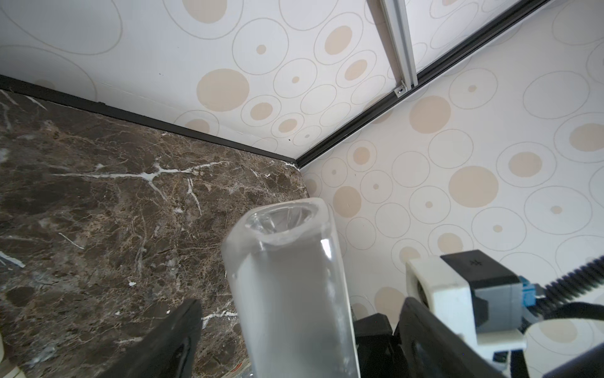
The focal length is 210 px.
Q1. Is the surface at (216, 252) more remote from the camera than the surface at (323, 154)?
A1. no

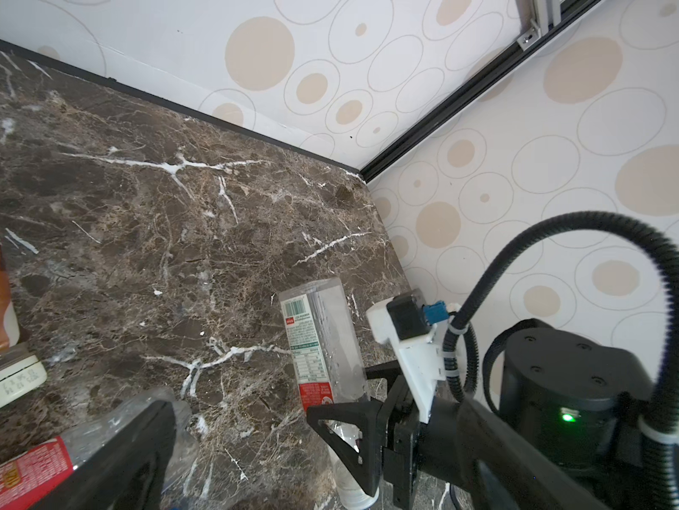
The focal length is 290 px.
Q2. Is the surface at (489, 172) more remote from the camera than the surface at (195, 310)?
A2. yes

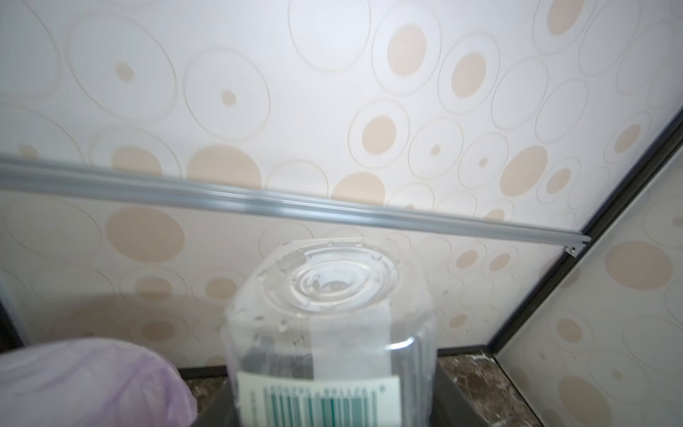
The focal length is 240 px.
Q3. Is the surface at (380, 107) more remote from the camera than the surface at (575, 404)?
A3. no

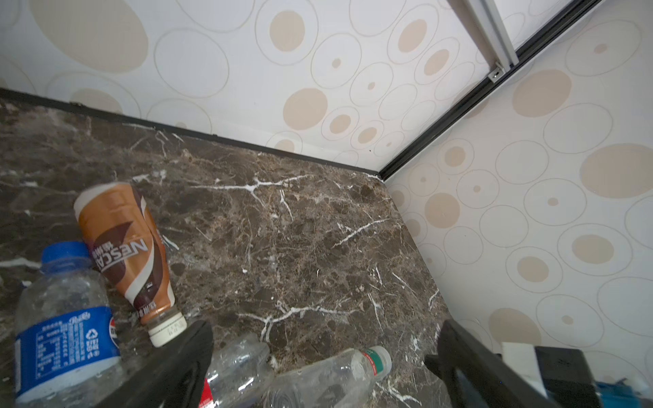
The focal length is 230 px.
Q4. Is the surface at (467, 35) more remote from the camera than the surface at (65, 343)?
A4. yes

